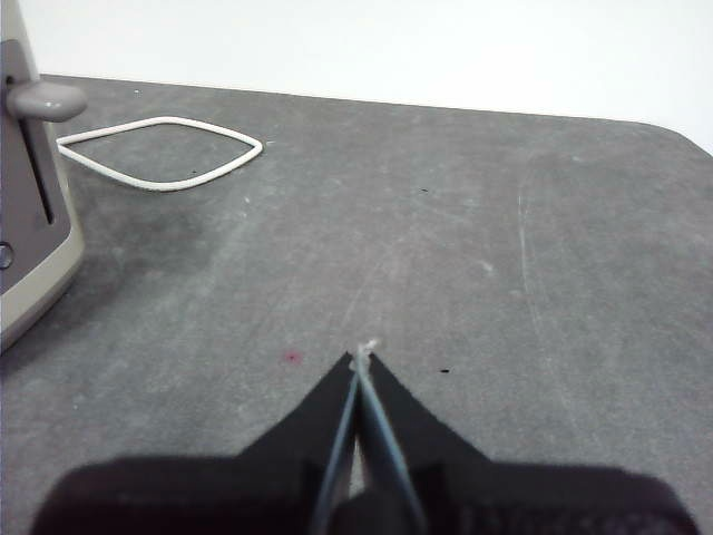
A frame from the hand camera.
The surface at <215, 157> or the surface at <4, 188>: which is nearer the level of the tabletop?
surface at <215, 157>
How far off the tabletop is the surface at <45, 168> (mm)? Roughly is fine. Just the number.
88
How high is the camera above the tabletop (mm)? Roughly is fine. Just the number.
212
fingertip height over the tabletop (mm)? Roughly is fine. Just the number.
115
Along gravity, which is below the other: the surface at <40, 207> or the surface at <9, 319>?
surface at <9, 319>
